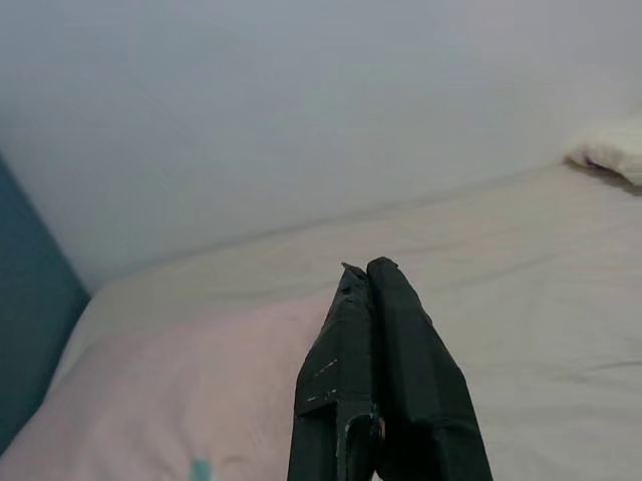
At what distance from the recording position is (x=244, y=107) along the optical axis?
2.733 feet

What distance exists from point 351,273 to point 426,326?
2.9 centimetres

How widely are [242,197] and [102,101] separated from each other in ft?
1.080

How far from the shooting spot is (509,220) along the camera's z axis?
87.4cm

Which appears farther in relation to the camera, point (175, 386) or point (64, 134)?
point (64, 134)

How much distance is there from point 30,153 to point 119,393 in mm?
613

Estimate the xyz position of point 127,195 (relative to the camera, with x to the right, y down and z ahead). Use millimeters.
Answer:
(-414, -91, 864)

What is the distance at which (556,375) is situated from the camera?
1.811 feet

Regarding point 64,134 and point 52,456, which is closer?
point 52,456

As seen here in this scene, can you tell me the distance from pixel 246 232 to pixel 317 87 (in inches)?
14.03

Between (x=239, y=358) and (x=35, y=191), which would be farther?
(x=35, y=191)

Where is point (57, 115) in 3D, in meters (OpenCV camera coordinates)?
(-0.526, -0.243, 0.805)

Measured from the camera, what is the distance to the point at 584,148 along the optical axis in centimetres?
99.4

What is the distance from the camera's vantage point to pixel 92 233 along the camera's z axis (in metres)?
0.880

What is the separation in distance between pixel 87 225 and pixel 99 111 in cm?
24.2

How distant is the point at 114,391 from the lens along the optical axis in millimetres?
460

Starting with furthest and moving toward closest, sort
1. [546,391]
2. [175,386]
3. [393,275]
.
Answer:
[546,391] → [175,386] → [393,275]

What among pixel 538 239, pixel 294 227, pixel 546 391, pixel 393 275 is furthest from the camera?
pixel 294 227

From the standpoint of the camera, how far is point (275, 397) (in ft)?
1.566

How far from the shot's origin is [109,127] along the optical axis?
2.683 ft

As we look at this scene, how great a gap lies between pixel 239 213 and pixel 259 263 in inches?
4.99

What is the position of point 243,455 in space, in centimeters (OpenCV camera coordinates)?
(-8.0, 21.6, 40.6)

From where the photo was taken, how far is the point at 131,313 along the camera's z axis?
81.6 cm
